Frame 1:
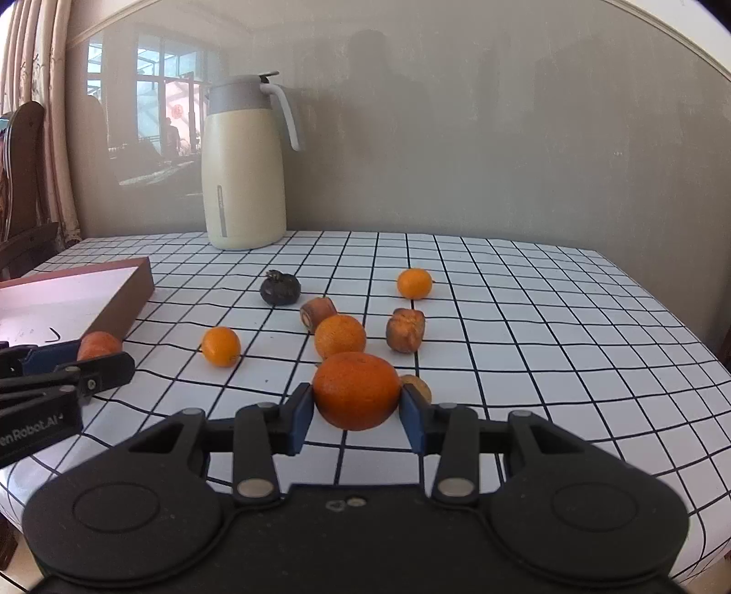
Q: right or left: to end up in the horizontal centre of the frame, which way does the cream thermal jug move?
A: right
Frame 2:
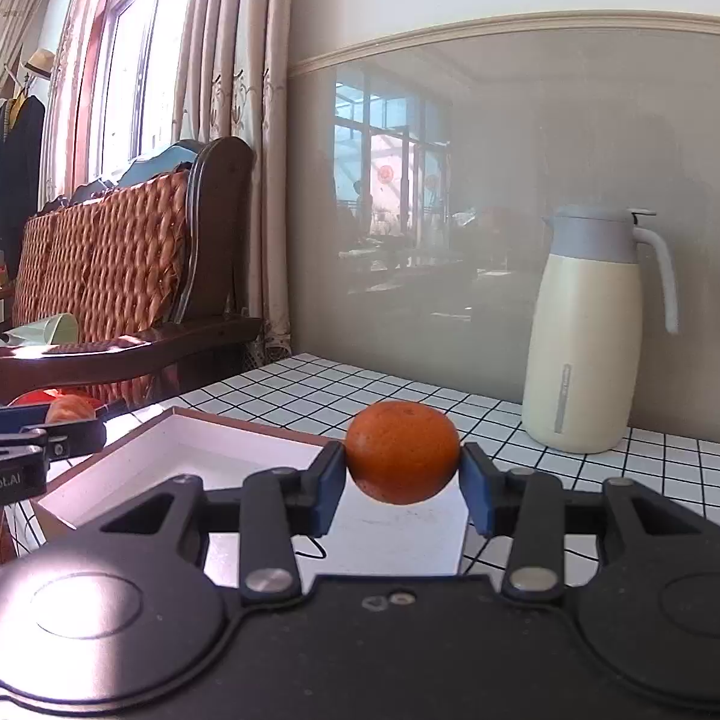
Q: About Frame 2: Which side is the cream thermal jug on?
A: right
